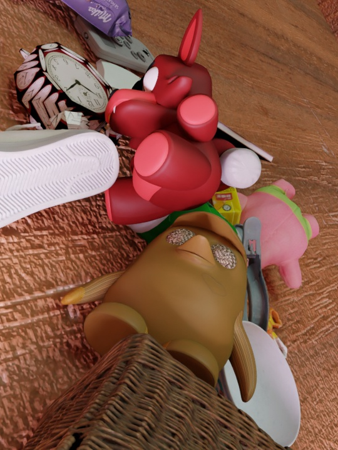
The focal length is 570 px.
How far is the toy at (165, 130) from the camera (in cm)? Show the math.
Edge pixels: (199, 10), (117, 223)
True size across the view: about 24.4 cm
Apparent size = sqrt((199 - 117)^2 + (223 - 10)^2) = 228 px
Depth = focal length * true size / apparent size = 570 * 24.4 / 228 = 61.0 cm
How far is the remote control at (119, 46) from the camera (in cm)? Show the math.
Edge pixels: (75, 28), (154, 58)
True size across the view: about 12.7 cm
Apparent size = sqrt((154 - 75)^2 + (58 - 28)^2) = 85 px
Depth = focal length * true size / apparent size = 570 * 12.7 / 85 = 85.2 cm
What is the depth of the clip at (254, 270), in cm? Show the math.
Edge pixels: (249, 218), (257, 325)
True size across the view: about 13.8 cm
Apparent size = sqrt((257 - 249)^2 + (325 - 218)^2) = 107 px
Depth = focal length * true size / apparent size = 570 * 13.8 / 107 = 73.5 cm
